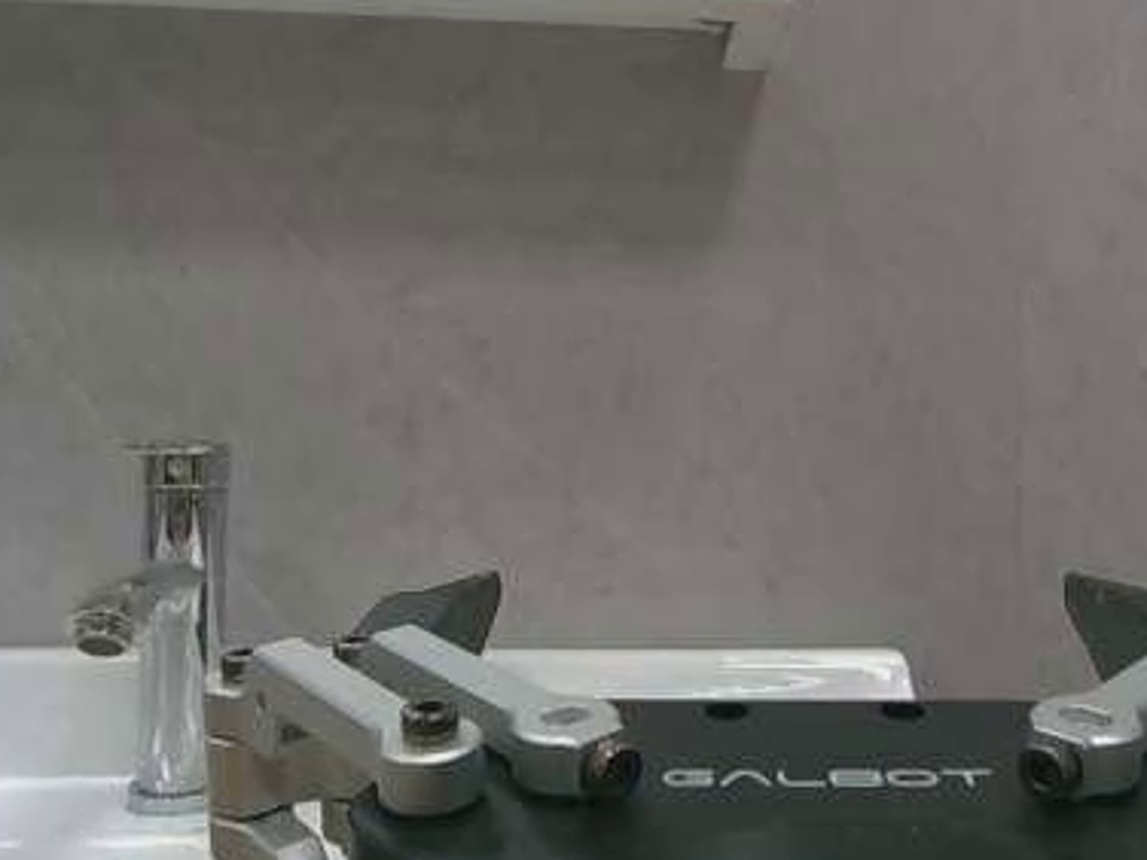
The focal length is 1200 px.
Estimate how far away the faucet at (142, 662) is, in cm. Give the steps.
Physical span ≈ 19.2 cm
Endpoints: (132, 809), (158, 444)
Span in pixels = √((158 − 132)² + (809 − 444)²) = 366 px
Distance = focal length × physical span / span in pixels = 1200 × 19.2 / 366 = 63.0 cm
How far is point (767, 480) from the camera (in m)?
0.726
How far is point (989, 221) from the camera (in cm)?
75.2
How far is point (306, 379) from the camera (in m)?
0.705
